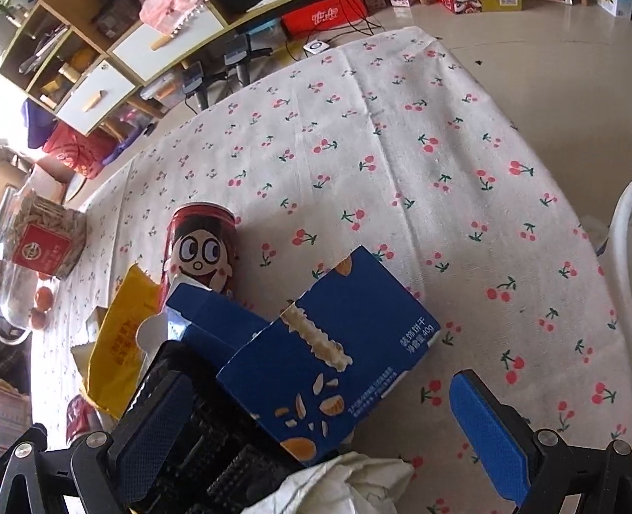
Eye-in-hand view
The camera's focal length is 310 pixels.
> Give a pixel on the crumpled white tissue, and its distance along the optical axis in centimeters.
(331, 510), 8 cm
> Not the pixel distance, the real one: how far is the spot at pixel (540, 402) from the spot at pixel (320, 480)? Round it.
About 12 cm.
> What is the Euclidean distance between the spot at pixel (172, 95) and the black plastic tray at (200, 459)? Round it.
About 128 cm.
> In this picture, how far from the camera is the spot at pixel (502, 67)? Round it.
About 57 cm.
